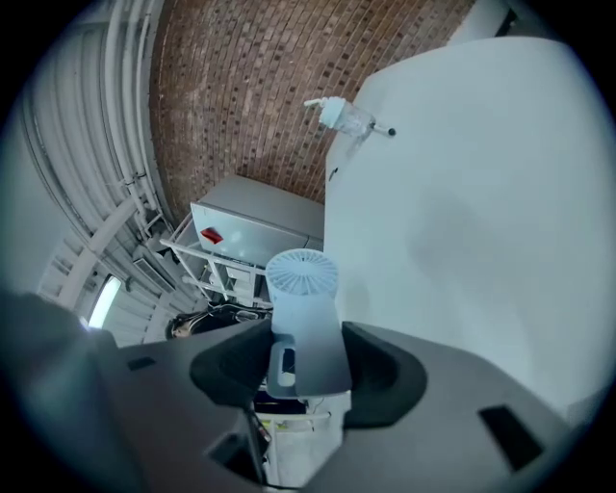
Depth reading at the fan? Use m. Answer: 0.097 m
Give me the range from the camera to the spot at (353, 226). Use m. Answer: 0.322 m
